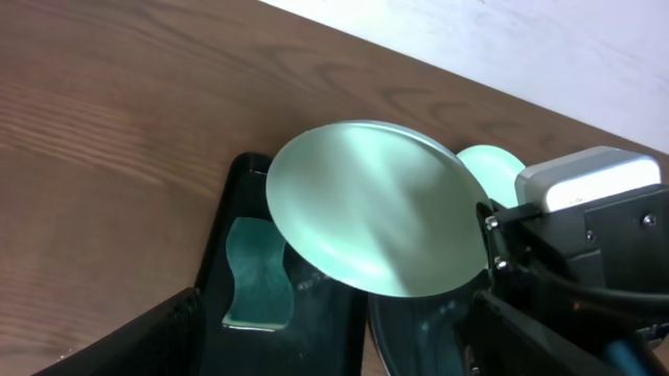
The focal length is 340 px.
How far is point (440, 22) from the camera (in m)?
0.548
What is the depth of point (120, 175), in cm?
39.0
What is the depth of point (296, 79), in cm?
51.9
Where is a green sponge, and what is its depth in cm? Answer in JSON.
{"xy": [256, 277], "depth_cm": 38.2}
